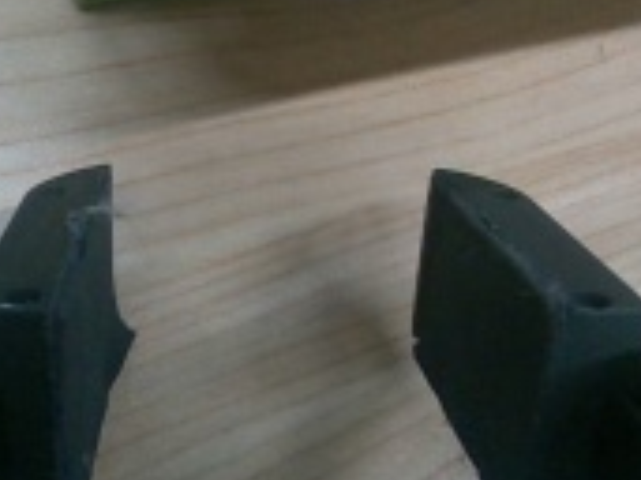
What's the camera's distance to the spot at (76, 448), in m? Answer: 0.076 metres.
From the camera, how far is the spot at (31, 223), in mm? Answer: 82 millimetres.
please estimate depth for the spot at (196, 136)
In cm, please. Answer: 12.4 centimetres.
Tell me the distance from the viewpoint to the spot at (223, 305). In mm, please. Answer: 115 millimetres.
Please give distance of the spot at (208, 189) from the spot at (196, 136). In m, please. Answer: 0.009 metres.
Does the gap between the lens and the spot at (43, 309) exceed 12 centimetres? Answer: No.
